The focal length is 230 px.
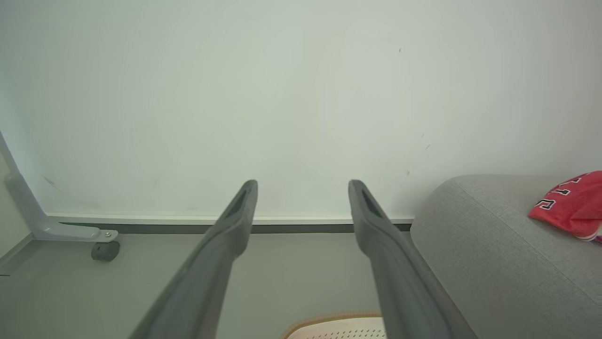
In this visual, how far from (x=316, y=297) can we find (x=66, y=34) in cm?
86.2

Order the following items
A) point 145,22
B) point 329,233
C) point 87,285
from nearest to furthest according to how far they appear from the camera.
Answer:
point 145,22, point 87,285, point 329,233

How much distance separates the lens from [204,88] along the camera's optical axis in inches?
21.32

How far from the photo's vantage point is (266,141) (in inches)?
24.77

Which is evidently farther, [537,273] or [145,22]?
[145,22]

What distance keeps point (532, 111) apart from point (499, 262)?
545 mm

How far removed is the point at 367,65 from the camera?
0.556 metres

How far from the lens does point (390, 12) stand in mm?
502

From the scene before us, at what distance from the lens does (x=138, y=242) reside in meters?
0.712

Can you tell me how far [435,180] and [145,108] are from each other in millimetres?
882

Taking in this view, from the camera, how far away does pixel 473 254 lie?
48.5 cm

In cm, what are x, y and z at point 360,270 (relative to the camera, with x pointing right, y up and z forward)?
(17.9, -28.5, 72.0)

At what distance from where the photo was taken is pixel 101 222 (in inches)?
26.94

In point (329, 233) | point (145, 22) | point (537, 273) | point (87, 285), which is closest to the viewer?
point (537, 273)

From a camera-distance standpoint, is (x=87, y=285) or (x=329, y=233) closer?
(x=87, y=285)

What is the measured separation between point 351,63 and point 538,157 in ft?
2.532

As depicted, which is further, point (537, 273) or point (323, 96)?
point (323, 96)

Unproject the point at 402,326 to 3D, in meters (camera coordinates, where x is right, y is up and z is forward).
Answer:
(0.027, -0.039, 0.060)

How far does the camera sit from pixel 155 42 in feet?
1.576

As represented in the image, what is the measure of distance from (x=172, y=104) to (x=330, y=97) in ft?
1.298

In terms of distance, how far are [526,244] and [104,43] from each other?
37.63 inches

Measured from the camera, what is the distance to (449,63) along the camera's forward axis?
573 millimetres

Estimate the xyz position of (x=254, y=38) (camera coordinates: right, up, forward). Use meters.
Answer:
(-0.109, 0.317, 0.501)
